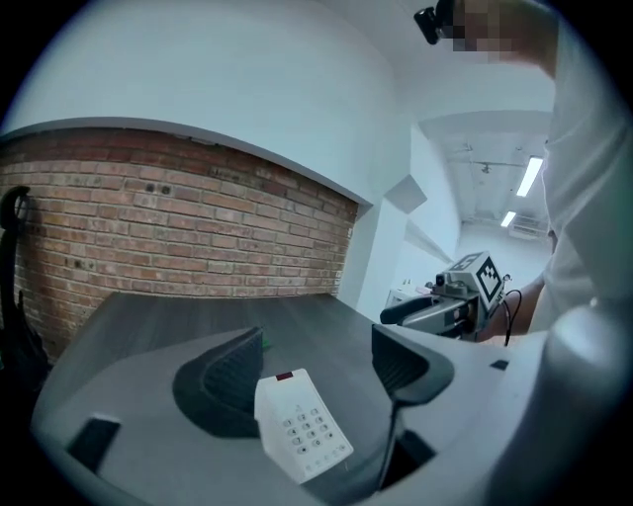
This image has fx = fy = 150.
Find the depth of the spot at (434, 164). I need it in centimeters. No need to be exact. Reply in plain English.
In camera coordinates, the spot at (434, 164) has a depth of 146 cm.

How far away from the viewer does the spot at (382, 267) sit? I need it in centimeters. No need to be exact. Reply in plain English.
The z-distance from the camera to the spot at (382, 267) is 99 cm.

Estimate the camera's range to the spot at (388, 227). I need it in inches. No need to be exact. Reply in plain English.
The spot at (388, 227) appears at a camera distance of 37 in.

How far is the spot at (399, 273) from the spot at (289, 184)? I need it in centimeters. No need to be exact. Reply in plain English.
distance from the spot at (399, 273) to the spot at (289, 184) is roughly 158 cm

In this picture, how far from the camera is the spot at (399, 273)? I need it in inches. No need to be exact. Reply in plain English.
Looking through the camera, the spot at (399, 273) is about 65 in away.

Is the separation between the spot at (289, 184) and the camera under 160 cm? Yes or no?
Yes.

